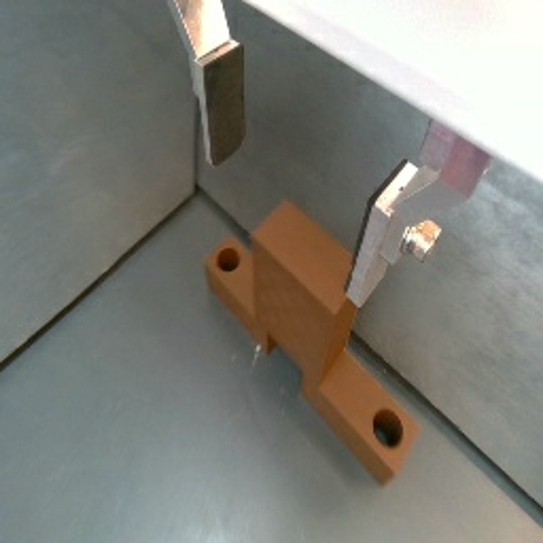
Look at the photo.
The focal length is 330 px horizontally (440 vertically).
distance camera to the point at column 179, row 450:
23.3 centimetres.
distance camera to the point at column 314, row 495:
22.0 centimetres.
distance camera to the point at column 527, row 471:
21.2 centimetres.
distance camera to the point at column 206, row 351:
26.9 centimetres.
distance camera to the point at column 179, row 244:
32.0 centimetres.
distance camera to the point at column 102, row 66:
28.9 centimetres.
